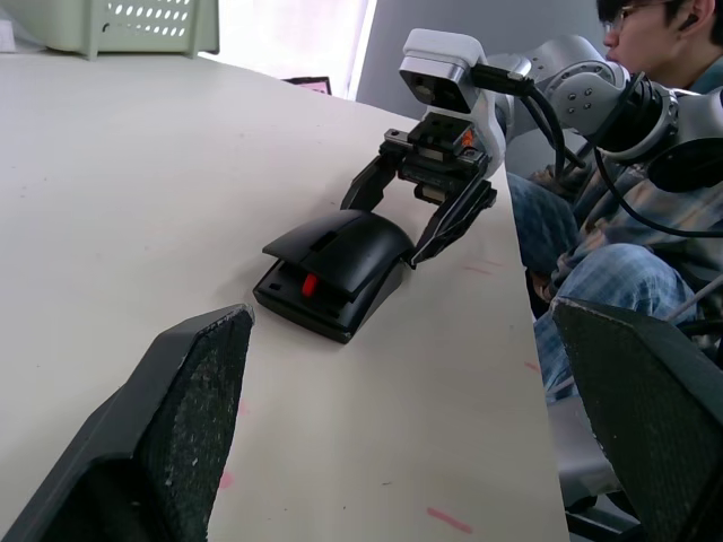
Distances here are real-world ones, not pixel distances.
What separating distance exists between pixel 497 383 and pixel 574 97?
242mm

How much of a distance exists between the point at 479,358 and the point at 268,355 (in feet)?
0.35

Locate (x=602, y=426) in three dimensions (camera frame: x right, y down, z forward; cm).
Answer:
(4.5, 2.8, 8.4)

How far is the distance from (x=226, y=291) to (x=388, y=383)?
96mm

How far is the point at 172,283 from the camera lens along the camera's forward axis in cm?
22.4

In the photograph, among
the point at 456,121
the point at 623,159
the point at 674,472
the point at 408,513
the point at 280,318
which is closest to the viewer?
the point at 674,472

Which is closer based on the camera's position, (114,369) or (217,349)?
(217,349)

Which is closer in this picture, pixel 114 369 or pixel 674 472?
pixel 674 472

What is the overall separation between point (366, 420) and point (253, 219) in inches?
7.00

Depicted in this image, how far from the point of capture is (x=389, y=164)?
325 mm

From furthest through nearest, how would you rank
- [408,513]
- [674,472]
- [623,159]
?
[623,159]
[408,513]
[674,472]

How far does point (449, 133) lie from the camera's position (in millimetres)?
294

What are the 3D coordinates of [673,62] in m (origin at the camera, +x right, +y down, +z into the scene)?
(0.603, -0.422, 0.851)

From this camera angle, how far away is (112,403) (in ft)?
0.20

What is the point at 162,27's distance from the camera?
666 millimetres

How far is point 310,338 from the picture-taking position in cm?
21.4

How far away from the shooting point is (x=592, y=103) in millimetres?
332

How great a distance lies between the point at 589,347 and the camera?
8.9cm

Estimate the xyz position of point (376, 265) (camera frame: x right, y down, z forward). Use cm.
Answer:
(0.7, -0.6, 24.2)

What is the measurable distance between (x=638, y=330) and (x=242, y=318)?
0.249ft

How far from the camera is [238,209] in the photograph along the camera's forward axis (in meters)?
0.31

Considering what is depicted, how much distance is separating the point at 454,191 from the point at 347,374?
158 millimetres

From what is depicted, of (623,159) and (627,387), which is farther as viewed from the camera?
(623,159)
